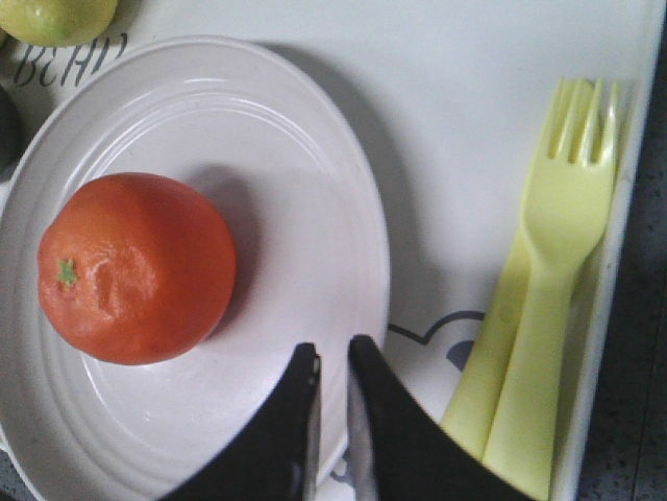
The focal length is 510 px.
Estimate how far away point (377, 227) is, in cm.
18.3
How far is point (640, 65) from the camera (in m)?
0.155
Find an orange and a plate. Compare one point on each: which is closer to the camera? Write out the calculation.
Orange: at (138, 256), depth ~ 16.3 cm
Plate: at (214, 114), depth ~ 23.1 cm
Depths: 16.3 < 23.1
Answer: orange
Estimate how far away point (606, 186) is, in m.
0.153
